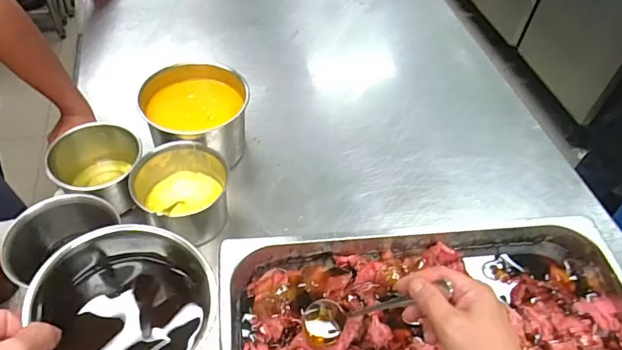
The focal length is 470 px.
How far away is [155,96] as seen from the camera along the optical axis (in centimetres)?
80.1

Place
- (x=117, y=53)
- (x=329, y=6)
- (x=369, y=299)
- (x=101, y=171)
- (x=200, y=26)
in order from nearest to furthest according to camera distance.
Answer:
(x=369, y=299) < (x=101, y=171) < (x=117, y=53) < (x=200, y=26) < (x=329, y=6)

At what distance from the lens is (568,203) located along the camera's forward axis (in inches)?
32.60

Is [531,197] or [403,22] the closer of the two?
[531,197]

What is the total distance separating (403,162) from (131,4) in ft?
2.621

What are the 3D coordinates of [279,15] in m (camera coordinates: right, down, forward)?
(-0.080, -0.408, 1.204)

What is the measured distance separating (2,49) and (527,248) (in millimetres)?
858

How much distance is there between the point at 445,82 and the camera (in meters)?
1.033

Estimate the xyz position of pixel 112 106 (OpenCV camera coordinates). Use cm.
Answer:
(-38.8, -13.3, 91.8)

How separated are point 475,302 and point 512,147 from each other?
1.871 ft

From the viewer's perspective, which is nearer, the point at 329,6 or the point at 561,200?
the point at 561,200

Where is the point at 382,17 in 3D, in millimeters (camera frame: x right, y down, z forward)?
(189, -416, 1240)

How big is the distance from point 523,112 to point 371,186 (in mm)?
374

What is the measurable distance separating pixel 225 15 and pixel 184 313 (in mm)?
894

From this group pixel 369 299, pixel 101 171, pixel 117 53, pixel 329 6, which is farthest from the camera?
pixel 329 6

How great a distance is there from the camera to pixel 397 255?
66.3 centimetres

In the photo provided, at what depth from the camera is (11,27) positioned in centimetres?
72.4

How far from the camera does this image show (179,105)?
0.799 meters

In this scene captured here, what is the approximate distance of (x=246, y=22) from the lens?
1.168 metres

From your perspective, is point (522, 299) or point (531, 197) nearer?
point (522, 299)

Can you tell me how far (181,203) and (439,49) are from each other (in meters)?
0.728

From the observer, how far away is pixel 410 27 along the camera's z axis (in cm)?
121.0

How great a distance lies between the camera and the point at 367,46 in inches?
45.50
